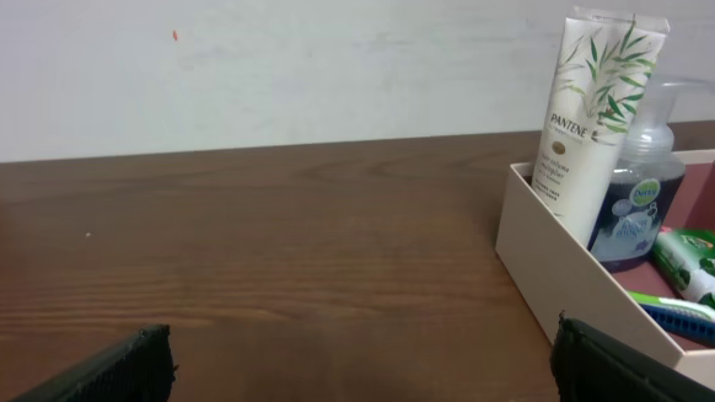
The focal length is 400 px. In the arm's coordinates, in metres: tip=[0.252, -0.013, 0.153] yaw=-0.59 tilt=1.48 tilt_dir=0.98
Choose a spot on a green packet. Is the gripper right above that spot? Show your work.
Green packet: pixel (707, 262)
Going straight down, the gripper lands: below the picture
Gap right in the picture ≈ 0.273 m
Gap up in the picture ≈ 0.175 m
Picture right, in the arm's axes = (cos(yaw), sin(yaw)) = (cos(-0.59), sin(-0.59)) = (0.831, -0.556)
Picture up, in the arm's axes = (-sin(yaw), cos(yaw)) = (0.556, 0.831)
Move = gap right × picture right + gap up × picture up = 0.273 × (0.831, -0.556) + 0.175 × (0.556, 0.831) = (0.324, -0.006) m
Goal = tip + move = (0.252, -0.013) + (0.324, -0.006) = (0.576, -0.019) m
Distance to move = √(0.324² + (-0.006)²) = 0.324 m
Lined up (within 0.02 m)? 0.324 ≥ 0.02, so no
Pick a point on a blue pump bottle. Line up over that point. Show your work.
Blue pump bottle: pixel (636, 198)
Going straight down, the gripper lands: below the picture
Gap right in the picture ≈ 0.215 m
Gap up in the picture ≈ 0.197 m
Picture right, in the arm's axes = (cos(yaw), sin(yaw)) = (cos(-0.59), sin(-0.59)) = (0.831, -0.556)
Picture up, in the arm's axes = (-sin(yaw), cos(yaw)) = (0.556, 0.831)
Move = gap right × picture right + gap up × picture up = 0.215 × (0.831, -0.556) + 0.197 × (0.556, 0.831) = (0.288, 0.044) m
Goal = tip + move = (0.252, -0.013) + (0.288, 0.044) = (0.540, 0.031) m
Distance to move = √(0.288² + 0.044²) = 0.291 m
Lined up before the move (within 0.02 m)? 0.291 ≥ 0.02, so no
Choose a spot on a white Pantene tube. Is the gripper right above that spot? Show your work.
White Pantene tube: pixel (593, 117)
Going straight down, the gripper lands: below the picture
Gap right in the picture ≈ 0.151 m
Gap up in the picture ≈ 0.177 m
Picture right, in the arm's axes = (cos(yaw), sin(yaw)) = (cos(-0.59), sin(-0.59)) = (0.831, -0.556)
Picture up, in the arm's axes = (-sin(yaw), cos(yaw)) = (0.556, 0.831)
Move = gap right × picture right + gap up × picture up = 0.151 × (0.831, -0.556) + 0.177 × (0.556, 0.831) = (0.224, 0.063) m
Goal = tip + move = (0.252, -0.013) + (0.224, 0.063) = (0.476, 0.050) m
Distance to move = √(0.224² + 0.063²) = 0.233 m
Lined up (within 0.02 m)? 0.233 ≥ 0.02, so no
